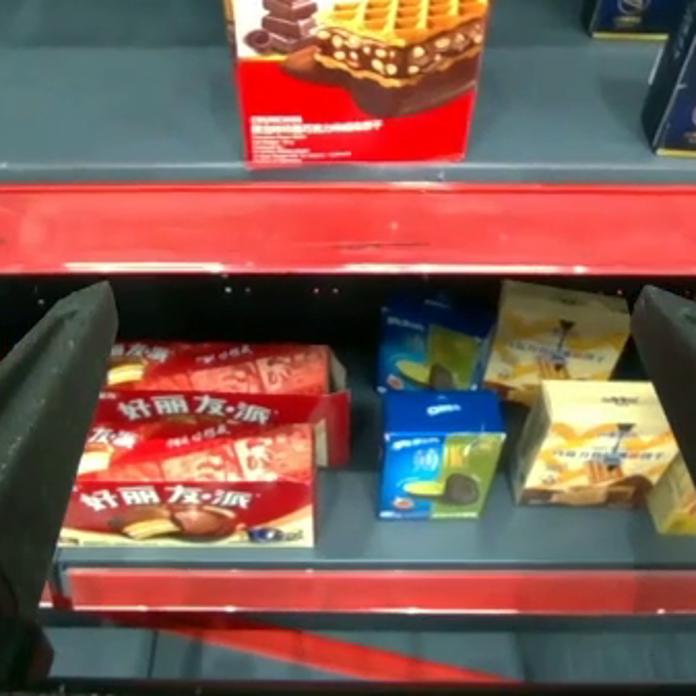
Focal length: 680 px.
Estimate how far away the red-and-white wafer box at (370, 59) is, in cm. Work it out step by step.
True size: about 8.5 cm
Opposite edges: (236, 59), (480, 59)
Apparent size = 480 - 236 = 244 px
Distance = focal length * true size / apparent size = 680 * 8.5 / 244 = 23.7 cm
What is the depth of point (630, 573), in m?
0.551
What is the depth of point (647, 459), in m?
0.531
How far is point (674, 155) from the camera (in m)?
0.273
